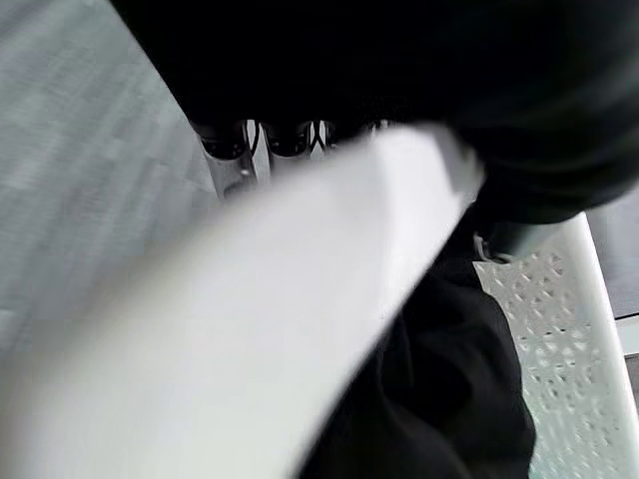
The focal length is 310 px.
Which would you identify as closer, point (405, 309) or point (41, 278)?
point (405, 309)

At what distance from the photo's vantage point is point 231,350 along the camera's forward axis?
50mm

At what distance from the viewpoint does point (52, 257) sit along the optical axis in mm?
555

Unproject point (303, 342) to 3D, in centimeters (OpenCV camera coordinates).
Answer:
(-0.4, 1.5, 5.5)

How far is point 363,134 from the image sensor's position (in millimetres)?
73

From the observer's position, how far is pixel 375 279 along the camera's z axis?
0.204 feet

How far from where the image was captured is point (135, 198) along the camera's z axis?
0.703 meters

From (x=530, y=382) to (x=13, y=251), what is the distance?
0.738 metres

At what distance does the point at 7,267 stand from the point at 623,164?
73.0 cm

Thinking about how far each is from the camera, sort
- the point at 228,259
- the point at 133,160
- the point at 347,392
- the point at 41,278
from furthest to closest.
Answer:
the point at 133,160
the point at 41,278
the point at 347,392
the point at 228,259

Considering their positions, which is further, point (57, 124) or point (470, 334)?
point (57, 124)

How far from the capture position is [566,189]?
0.061m

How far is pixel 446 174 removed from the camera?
0.217ft

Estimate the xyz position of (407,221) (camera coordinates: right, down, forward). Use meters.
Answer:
(0.017, -0.007, 0.063)

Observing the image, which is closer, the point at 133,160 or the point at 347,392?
the point at 347,392

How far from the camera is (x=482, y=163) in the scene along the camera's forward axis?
0.065m

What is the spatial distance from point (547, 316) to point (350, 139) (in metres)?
0.207

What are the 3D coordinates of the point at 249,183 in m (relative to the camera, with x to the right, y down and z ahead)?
(-0.027, -0.027, 0.111)

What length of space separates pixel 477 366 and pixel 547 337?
0.150 m

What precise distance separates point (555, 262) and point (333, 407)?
0.193 metres

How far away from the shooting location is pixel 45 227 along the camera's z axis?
561mm

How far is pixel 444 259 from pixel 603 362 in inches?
6.85

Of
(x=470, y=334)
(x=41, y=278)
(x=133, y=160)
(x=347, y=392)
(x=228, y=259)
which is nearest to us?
(x=228, y=259)
